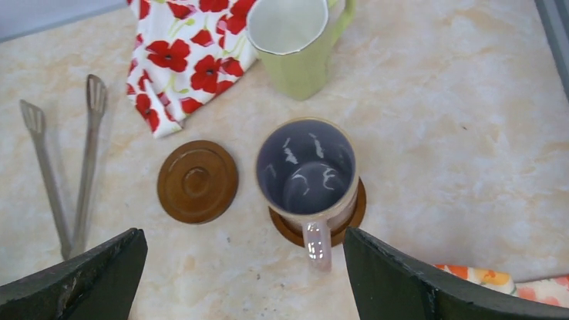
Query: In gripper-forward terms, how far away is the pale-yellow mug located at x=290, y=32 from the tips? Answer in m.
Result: 0.285 metres
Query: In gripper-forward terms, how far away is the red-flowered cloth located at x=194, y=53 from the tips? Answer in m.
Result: 0.369 metres
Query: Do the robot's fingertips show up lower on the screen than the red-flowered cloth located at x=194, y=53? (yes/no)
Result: Yes
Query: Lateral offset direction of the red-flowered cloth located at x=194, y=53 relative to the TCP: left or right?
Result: Left
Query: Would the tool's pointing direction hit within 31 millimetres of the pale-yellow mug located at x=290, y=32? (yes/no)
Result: No
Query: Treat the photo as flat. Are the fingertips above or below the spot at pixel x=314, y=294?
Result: Above
